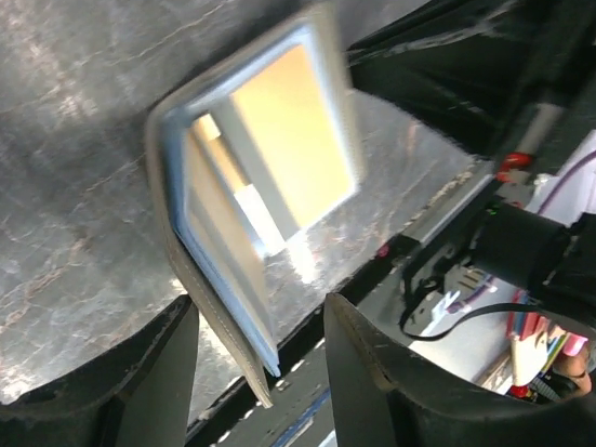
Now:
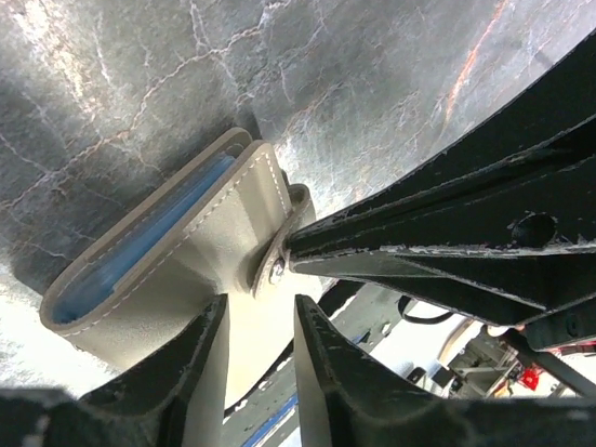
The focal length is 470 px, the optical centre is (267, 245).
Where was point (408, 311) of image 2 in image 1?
[409, 327]
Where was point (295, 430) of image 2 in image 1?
out of view
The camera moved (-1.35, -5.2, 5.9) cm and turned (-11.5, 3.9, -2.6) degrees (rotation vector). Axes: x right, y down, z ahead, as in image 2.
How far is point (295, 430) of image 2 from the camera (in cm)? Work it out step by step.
Match in image 1: out of view, so can't triangulate
Depth ≈ 36.5 cm
